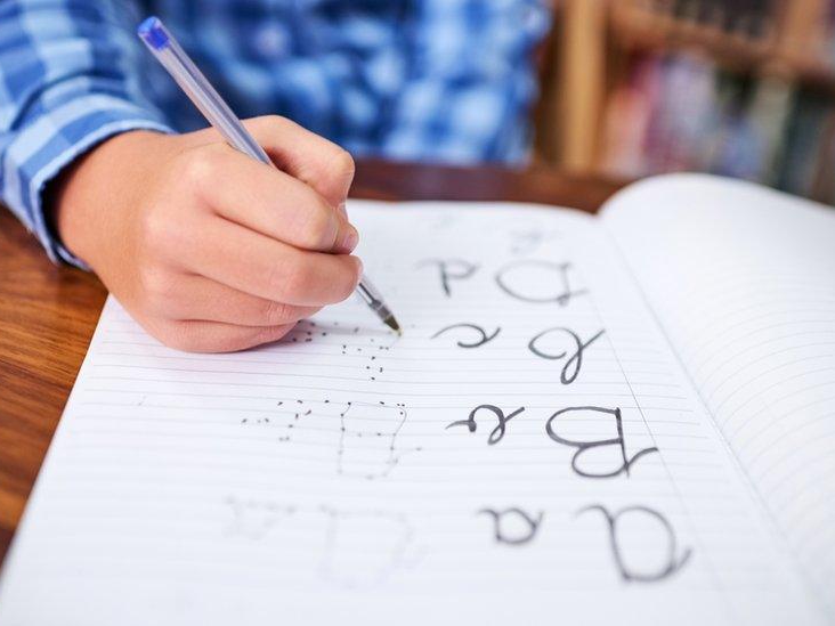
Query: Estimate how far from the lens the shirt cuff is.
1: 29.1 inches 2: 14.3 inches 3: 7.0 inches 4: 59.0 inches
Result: 2
